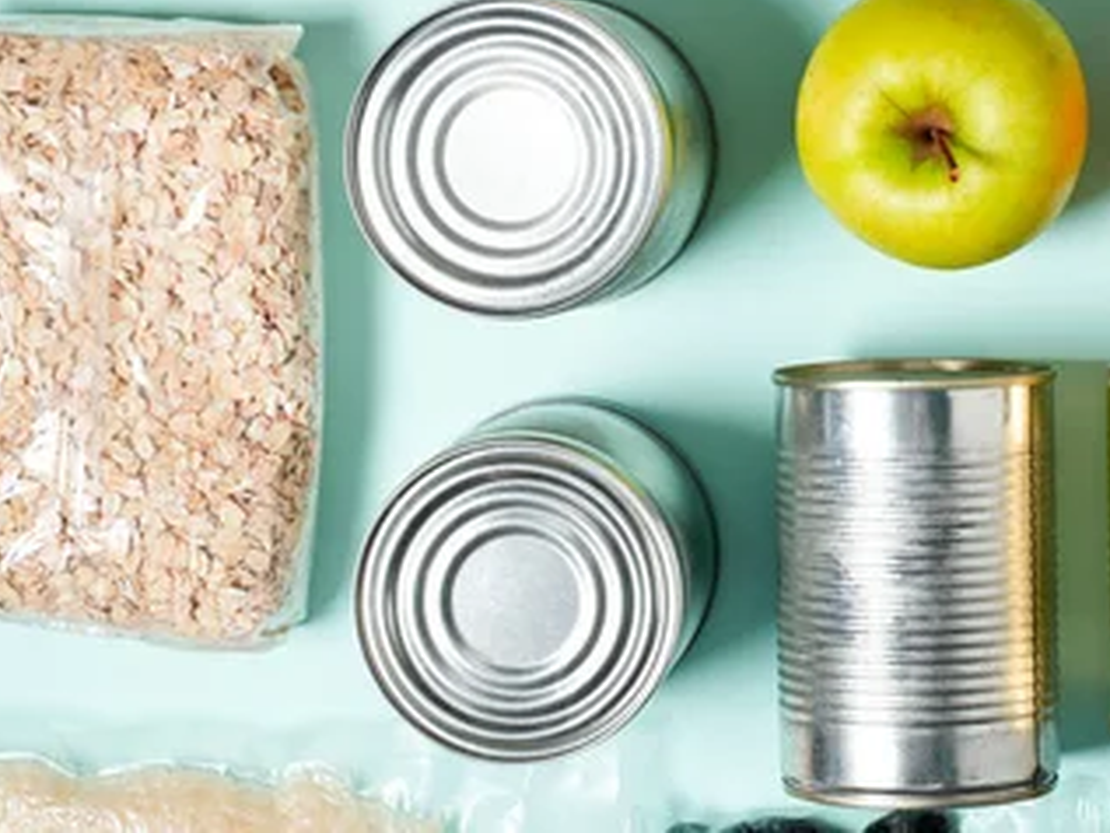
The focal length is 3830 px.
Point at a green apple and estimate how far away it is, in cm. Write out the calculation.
Position in the image: (943, 120)
Edge pixels: (842, 222), (1048, 15)
Size in pixels = sqrt((1048 - 842)^2 + (222 - 15)^2) = 292 px
Actual size: about 7.4 cm
Distance = focal length * actual size / size in pixels = 3830 * 7.4 / 292 = 97.1 cm
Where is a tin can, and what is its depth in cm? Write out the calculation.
Position in the image: (915, 582)
Edge pixels: (915, 362), (919, 806)
Size in pixels = sqrt((919 - 915)^2 + (806 - 362)^2) = 444 px
Actual size: about 11.2 cm
Distance = focal length * actual size / size in pixels = 3830 * 11.2 / 444 = 96.6 cm
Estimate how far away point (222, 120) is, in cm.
102.0
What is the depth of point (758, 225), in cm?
104.8
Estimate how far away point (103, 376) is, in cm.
102.6
